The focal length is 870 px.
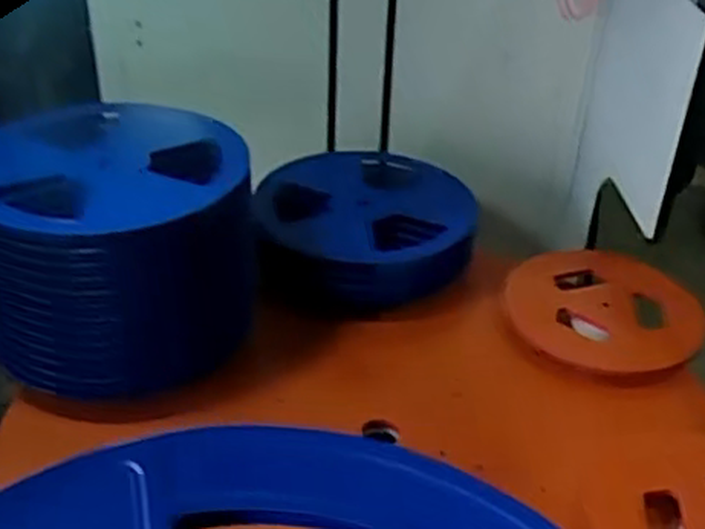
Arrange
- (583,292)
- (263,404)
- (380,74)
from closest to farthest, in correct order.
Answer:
(263,404) → (583,292) → (380,74)

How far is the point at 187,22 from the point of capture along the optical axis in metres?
1.394

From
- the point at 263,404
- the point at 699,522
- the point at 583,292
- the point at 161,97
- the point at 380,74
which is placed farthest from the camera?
the point at 161,97

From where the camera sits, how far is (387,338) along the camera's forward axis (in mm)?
1098

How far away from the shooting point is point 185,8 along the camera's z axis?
136.9 cm

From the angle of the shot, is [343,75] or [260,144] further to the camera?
[260,144]

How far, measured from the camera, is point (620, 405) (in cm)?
102.2

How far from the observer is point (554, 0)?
116.9 centimetres

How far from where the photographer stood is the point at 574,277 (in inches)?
46.59

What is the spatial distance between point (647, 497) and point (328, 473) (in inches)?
27.31

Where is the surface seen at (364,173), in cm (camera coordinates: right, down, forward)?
(1.7, -12.8, 122.3)

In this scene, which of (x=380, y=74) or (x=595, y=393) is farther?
(x=380, y=74)

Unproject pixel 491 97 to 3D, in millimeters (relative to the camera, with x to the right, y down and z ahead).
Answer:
(229, -275, 1419)

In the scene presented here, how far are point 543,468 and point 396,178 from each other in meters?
0.477

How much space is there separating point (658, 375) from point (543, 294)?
0.181 m

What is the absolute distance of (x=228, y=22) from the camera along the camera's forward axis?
138.9 cm

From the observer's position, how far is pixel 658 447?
958 mm

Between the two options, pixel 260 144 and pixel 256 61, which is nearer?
pixel 256 61

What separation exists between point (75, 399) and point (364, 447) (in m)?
0.732

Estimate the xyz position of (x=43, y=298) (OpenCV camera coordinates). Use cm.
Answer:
(-31.0, 3.5, 88.5)

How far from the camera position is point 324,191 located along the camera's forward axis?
3.888 ft

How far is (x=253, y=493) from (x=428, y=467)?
0.061m

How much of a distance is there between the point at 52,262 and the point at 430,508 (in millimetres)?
652
